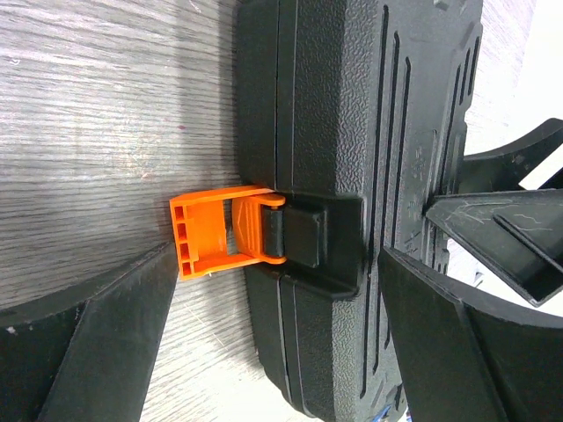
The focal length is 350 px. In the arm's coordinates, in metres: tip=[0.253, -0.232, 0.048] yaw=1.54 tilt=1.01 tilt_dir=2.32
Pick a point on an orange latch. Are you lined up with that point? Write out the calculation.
Orange latch: at (198, 211)
Where the gripper would land, going straight down: (260, 246)
Error right in the picture ≈ -0.020 m
Error up in the picture ≈ 0.017 m
Picture right, in the arm's axes = (cos(yaw), sin(yaw)) = (cos(1.54), sin(1.54)) = (0.031, 1.000)
Picture up, in the arm's axes = (-sin(yaw), cos(yaw)) = (-1.000, 0.031)
Move = error right × picture right + error up × picture up = -0.020 × (0.031, 1.000) + 0.017 × (-1.000, 0.031) = (-0.018, -0.019) m
New position = tip + move = (0.253, -0.232) + (-0.018, -0.019) = (0.235, -0.251) m
Length of the move = √((-0.018)² + (-0.019)²) = 0.026 m
Lined up (within 0.02 m)? 0.026 ≥ 0.02, so no
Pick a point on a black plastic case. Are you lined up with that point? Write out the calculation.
Black plastic case: at (354, 88)
Where the gripper would land, going straight down: (260, 246)
Error right in the picture ≈ 0.007 m
Error up in the picture ≈ 0.066 m
Picture right, in the arm's axes = (cos(yaw), sin(yaw)) = (cos(1.54), sin(1.54)) = (0.031, 1.000)
Picture up, in the arm's axes = (-sin(yaw), cos(yaw)) = (-1.000, 0.031)
Move = error right × picture right + error up × picture up = 0.007 × (0.031, 1.000) + 0.066 × (-1.000, 0.031) = (-0.066, 0.009) m
New position = tip + move = (0.253, -0.232) + (-0.066, 0.009) = (0.187, -0.223) m
Length of the move = √((-0.066)² + 0.009²) = 0.067 m
Lined up (within 0.02 m)? 0.067 ≥ 0.02, so no
